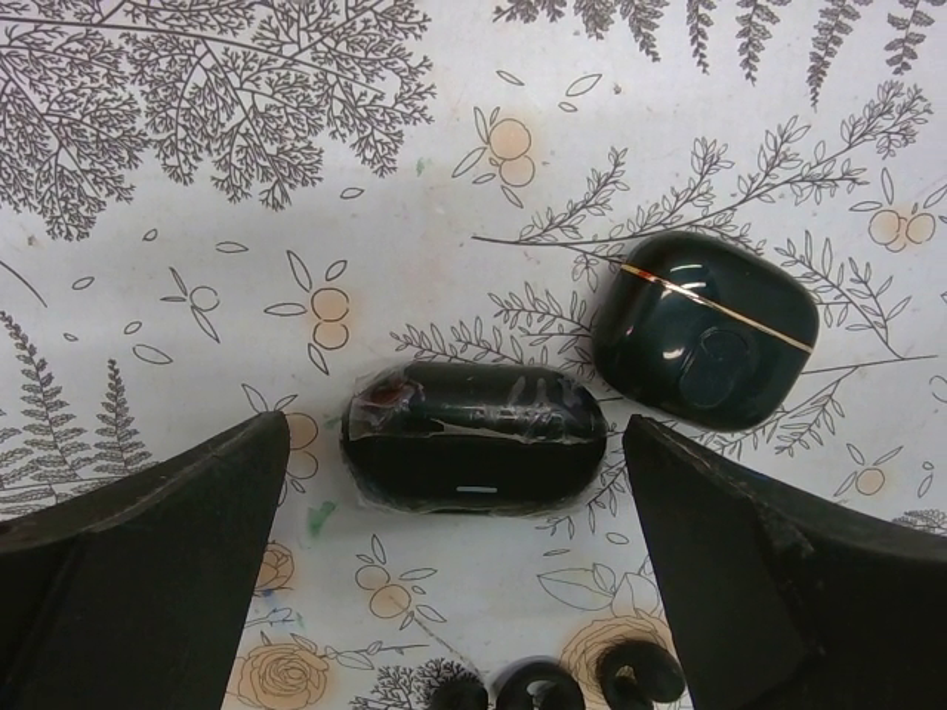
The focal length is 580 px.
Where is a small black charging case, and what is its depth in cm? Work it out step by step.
Location: (705, 333)
Opposite edges: (613, 287), (796, 378)
Apparent size = sqrt((796 - 613)^2 + (378 - 287)^2) = 204 px
Physical size: about 5.1 cm
Distance = focal length * physical size / apparent size = 580 * 5.1 / 204 = 14.5 cm
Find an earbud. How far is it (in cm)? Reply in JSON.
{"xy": [656, 679], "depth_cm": 17.9}
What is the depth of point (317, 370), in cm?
15.4
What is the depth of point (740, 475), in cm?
10.2
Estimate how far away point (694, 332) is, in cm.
13.5
